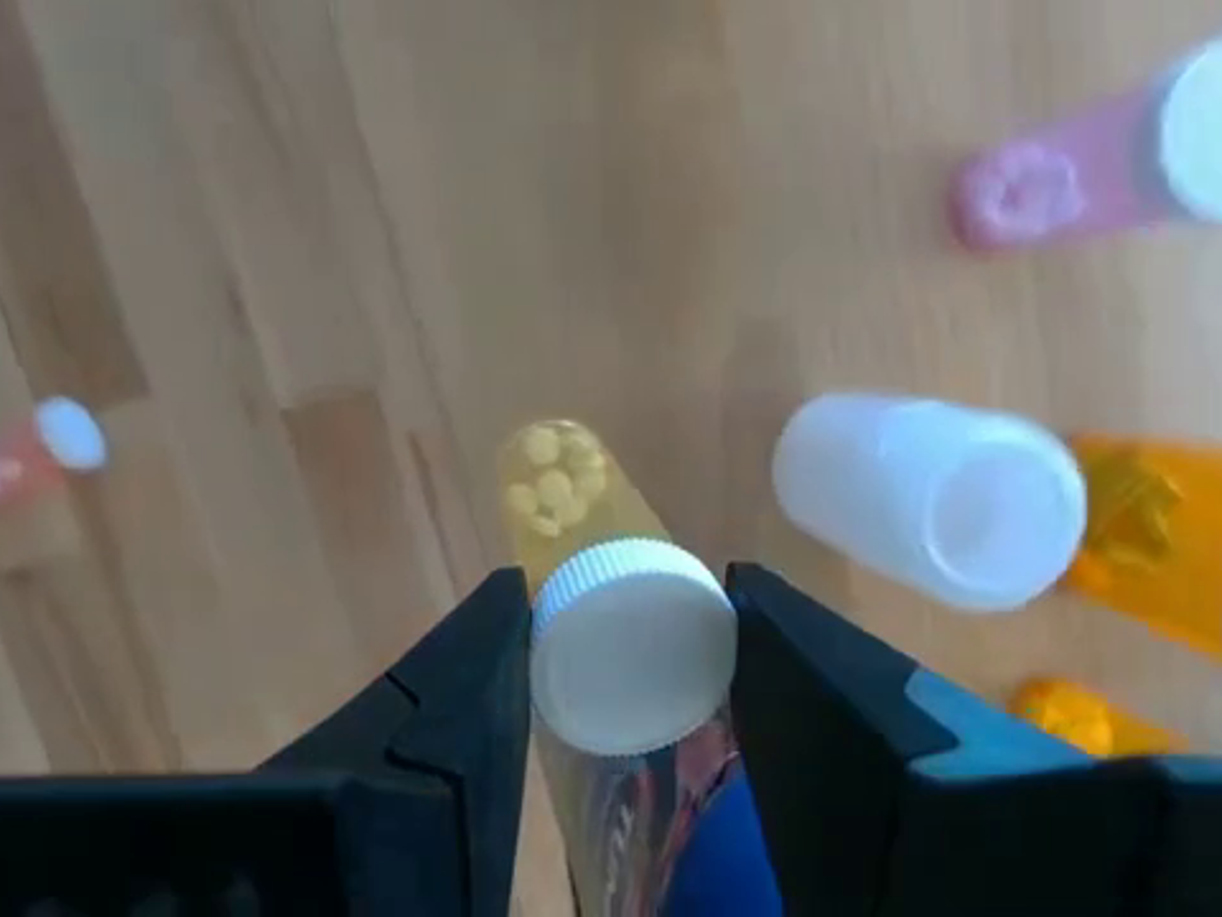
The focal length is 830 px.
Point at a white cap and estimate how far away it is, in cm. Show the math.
Location: (635, 615)
Edges: (633, 541), (633, 752)
Span in the image = 752 - 541 = 211 px
True span ≈ 2.5 cm
Depth = focal length * true span / span in the image = 830 * 2.5 / 211 = 9.8 cm
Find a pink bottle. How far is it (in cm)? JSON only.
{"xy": [8, 469], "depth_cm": 31.5}
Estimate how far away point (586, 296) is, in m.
0.181
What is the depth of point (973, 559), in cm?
13.0
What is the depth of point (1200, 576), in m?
0.145
